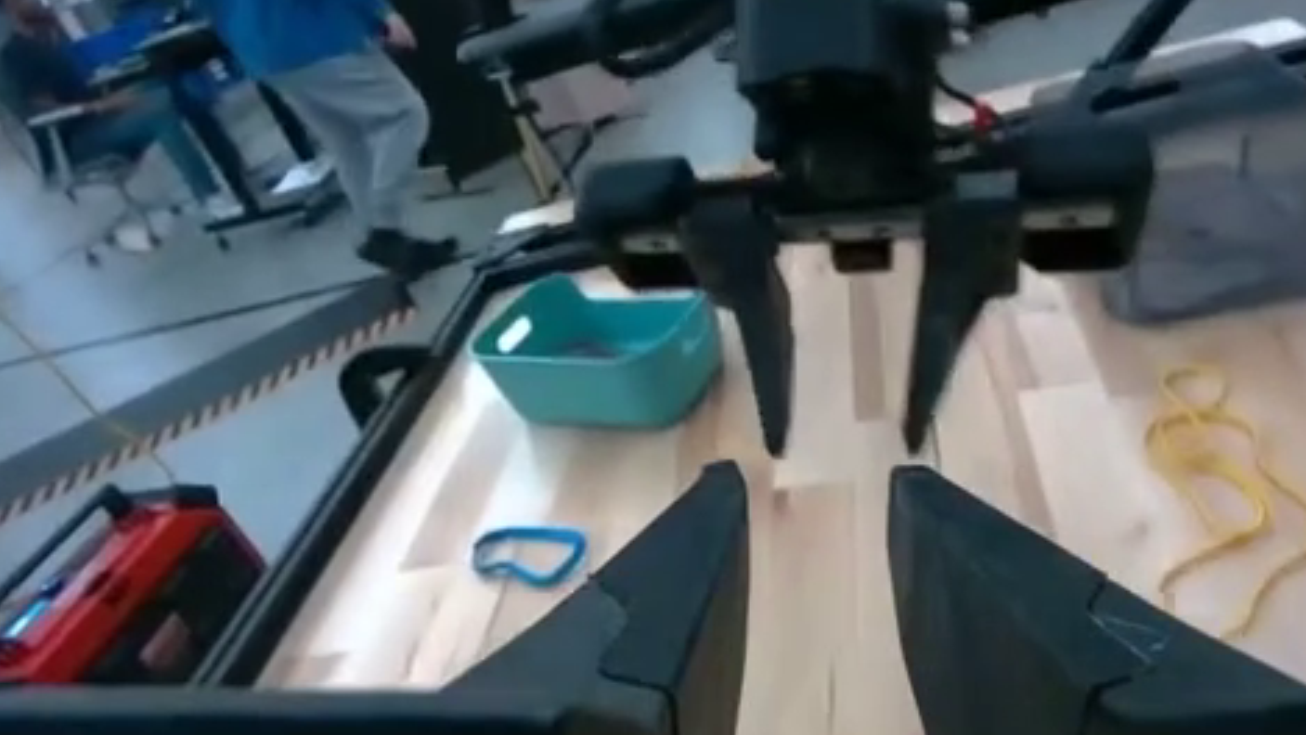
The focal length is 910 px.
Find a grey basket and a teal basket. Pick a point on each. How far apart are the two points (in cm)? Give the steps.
Grey basket: at (1301, 168), depth ~ 43.0 cm
Teal basket: at (597, 363), depth ~ 51.4 cm
Difference in the image plane ~ 36.3 cm
Depth difference = 51.4 - 43.0 = 8.4 cm
Distance = sqrt(difference in the image plane**2 + depth difference**2) = sqrt(36.3**2 + 8.4**2) = 37.3 cm
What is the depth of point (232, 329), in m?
3.499
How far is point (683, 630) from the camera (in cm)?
6.6
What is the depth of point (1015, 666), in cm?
6.9
